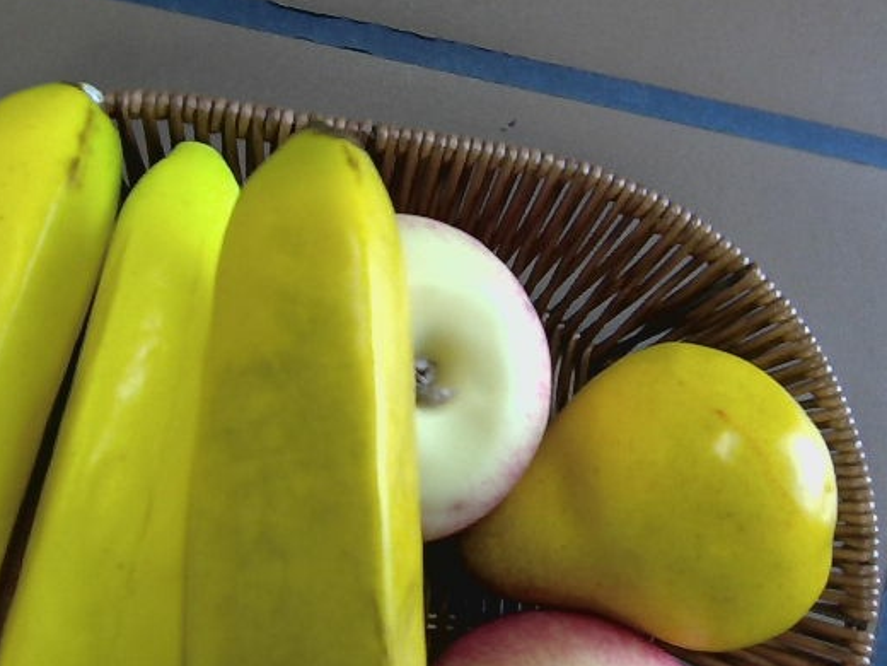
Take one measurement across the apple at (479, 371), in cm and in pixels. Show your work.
Actual size ≈ 6.3 cm
Opposite edges: (469, 236), (491, 508)
Apparent size = √((491 − 469)² + (508 − 236)²) = 273 px
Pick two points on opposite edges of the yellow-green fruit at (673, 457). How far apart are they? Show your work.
Actual size ≈ 7.1 cm
Opposite edges: (626, 623), (706, 347)
Apparent size = √((706 − 626)² + (623 − 347)²) = 287 px
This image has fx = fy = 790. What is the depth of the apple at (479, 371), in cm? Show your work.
Distance = focal length × actual size / apparent size = 790 × 6.3 / 273 = 18.2 cm
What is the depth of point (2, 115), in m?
0.167
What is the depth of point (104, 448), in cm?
14.8
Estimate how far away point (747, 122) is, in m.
0.257
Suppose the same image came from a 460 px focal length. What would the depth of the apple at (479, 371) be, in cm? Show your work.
Distance = focal length × actual size / apparent size = 460 × 6.3 / 273 = 10.6 cm
